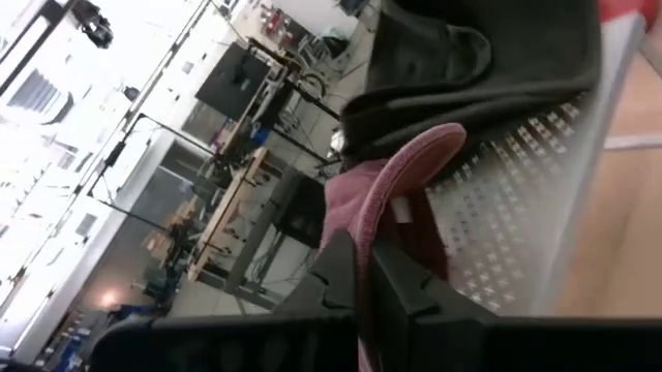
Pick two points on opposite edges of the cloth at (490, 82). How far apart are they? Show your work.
Real size ≈ 22.0 cm
Opposite edges: (366, 82), (596, 82)
Apparent size = 596 - 366 = 230 px
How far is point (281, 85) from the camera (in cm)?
315.9
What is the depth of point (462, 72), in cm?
30.5
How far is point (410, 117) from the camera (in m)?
0.275
